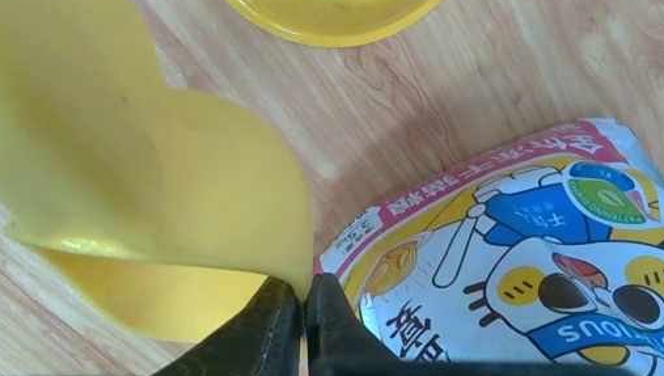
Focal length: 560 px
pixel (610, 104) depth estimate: 18 inches.
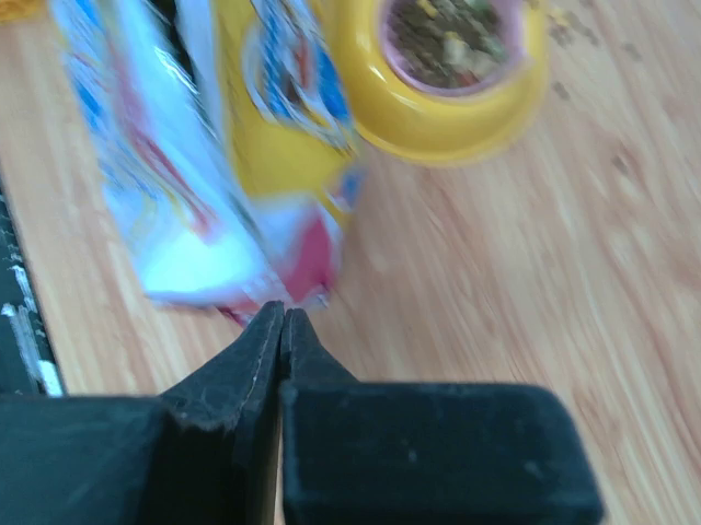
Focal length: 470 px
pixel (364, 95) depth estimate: 17 inches.
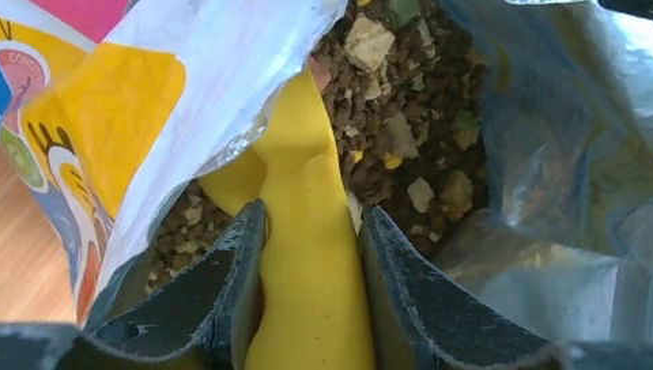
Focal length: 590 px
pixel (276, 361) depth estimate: 4 inches.
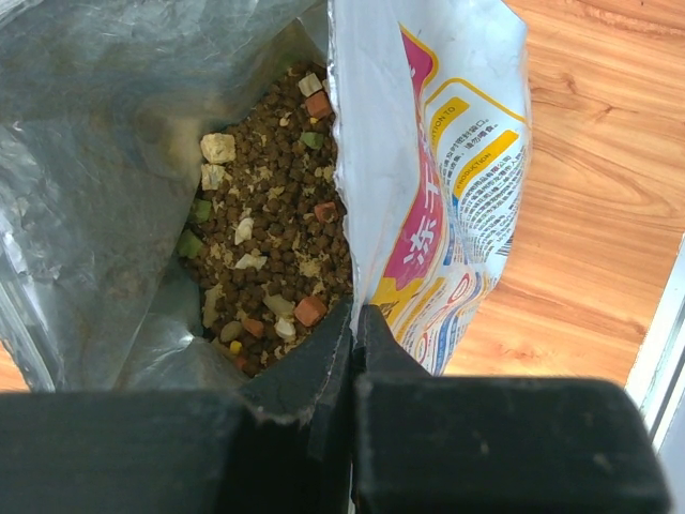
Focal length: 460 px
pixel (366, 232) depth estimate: 5 inches.
